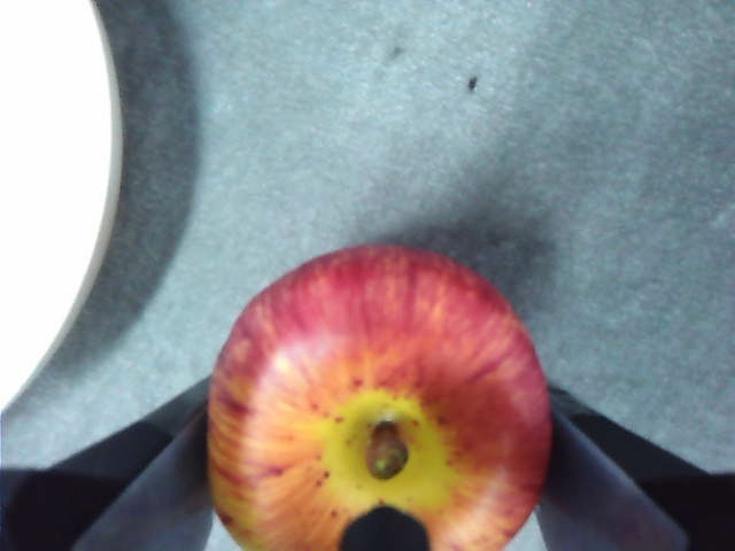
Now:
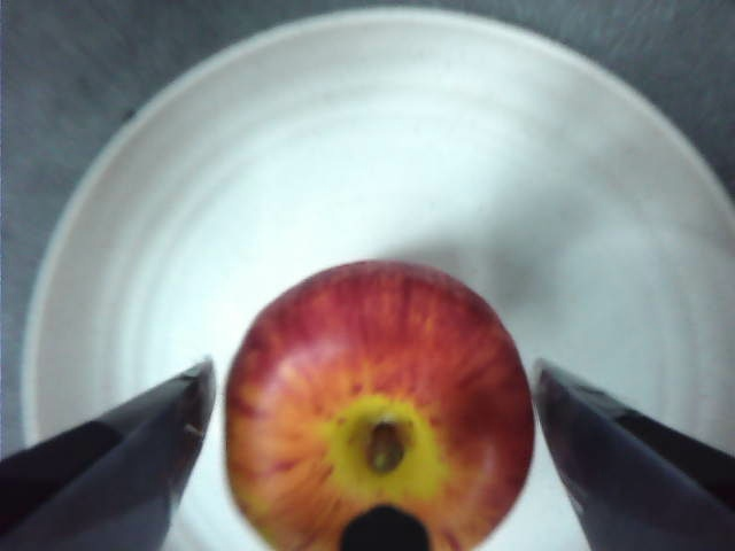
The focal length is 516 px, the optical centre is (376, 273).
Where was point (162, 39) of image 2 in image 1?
out of view
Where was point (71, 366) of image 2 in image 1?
out of view
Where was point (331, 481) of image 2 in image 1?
moved
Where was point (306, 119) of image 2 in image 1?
out of view
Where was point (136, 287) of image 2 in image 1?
out of view
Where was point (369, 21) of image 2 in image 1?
out of view
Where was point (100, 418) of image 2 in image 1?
on the gripper
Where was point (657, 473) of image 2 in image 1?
on the gripper
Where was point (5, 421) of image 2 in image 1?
out of view
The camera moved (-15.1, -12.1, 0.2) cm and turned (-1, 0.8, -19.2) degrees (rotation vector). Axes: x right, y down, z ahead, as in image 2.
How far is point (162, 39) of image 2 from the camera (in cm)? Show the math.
Match in image 1: out of view, so can't triangulate
Estimated depth ≈ 16.6 cm
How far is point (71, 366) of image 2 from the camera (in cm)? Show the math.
Match in image 1: out of view, so can't triangulate
Estimated depth ≈ 14.6 cm
